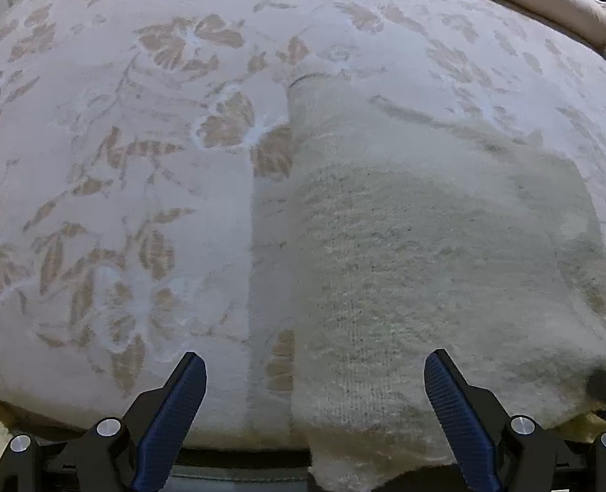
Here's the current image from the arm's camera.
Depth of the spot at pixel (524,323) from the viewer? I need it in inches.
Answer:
Roughly 6.1 inches from the viewpoint.
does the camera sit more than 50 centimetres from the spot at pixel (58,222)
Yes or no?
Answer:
No.
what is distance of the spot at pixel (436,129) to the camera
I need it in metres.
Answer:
0.222 metres from the camera.
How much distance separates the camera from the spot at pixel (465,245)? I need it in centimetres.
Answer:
It's 17.0 centimetres away.
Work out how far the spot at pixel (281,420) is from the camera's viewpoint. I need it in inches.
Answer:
About 7.2 inches.
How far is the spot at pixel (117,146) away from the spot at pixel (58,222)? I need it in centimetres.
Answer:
I get 8.0 centimetres.
